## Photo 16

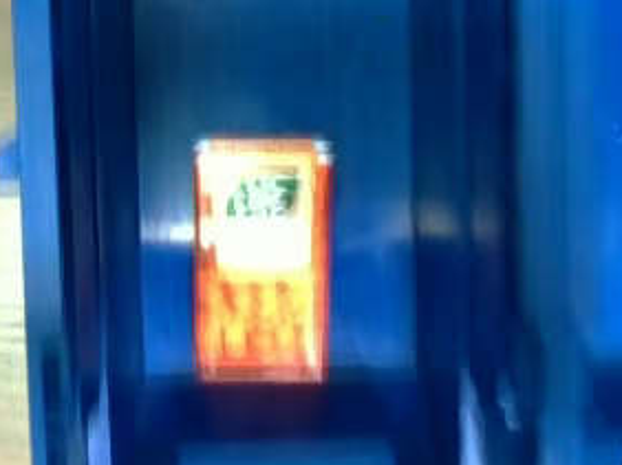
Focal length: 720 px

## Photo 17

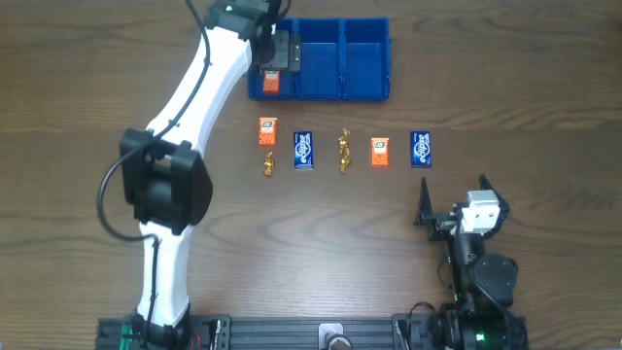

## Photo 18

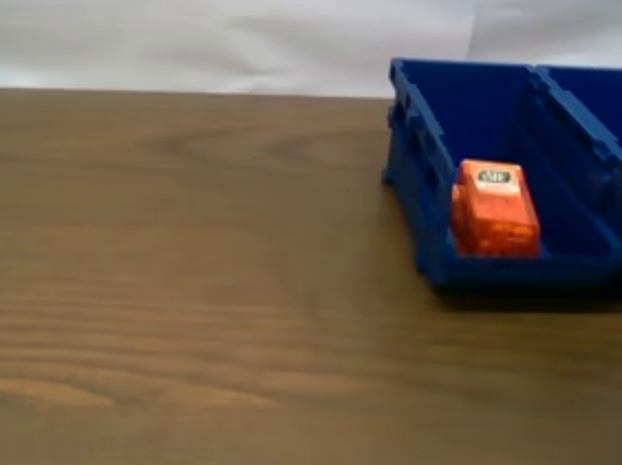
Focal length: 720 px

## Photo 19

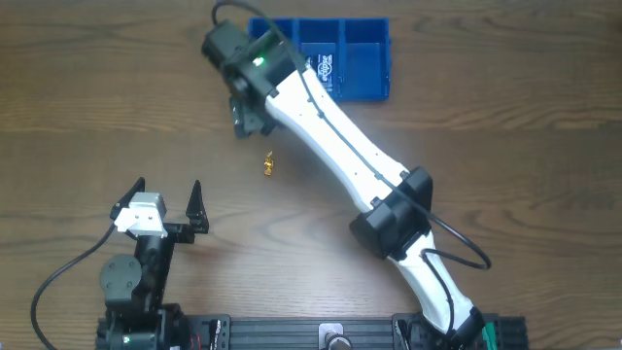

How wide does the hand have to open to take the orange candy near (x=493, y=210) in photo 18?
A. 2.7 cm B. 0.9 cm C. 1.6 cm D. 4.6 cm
D. 4.6 cm
